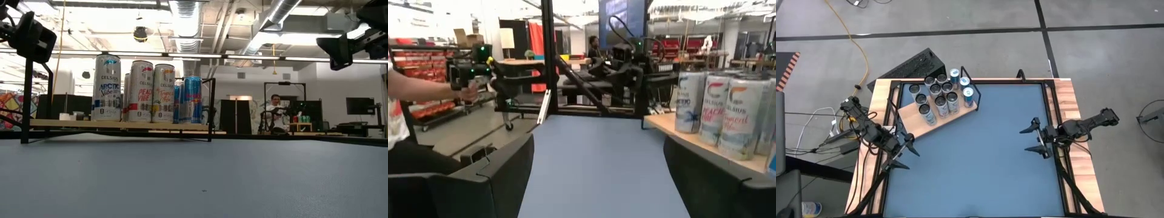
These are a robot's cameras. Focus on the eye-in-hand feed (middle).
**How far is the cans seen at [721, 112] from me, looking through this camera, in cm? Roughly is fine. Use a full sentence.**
The estimated depth of the cans seen at [721, 112] from the camera is 41 cm.

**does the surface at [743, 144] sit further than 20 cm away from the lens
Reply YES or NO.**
YES.

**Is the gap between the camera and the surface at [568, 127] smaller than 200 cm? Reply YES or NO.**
YES.

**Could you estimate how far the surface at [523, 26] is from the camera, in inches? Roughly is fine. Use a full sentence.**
The z-distance from the camera to the surface at [523, 26] is 149 in.

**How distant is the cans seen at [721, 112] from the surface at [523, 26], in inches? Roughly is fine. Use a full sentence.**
Measured point to point, the surface at [523, 26] and the cans seen at [721, 112] are 159 in apart.

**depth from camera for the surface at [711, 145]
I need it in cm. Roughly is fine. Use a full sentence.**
From the lens, the surface at [711, 145] is about 44 cm away.

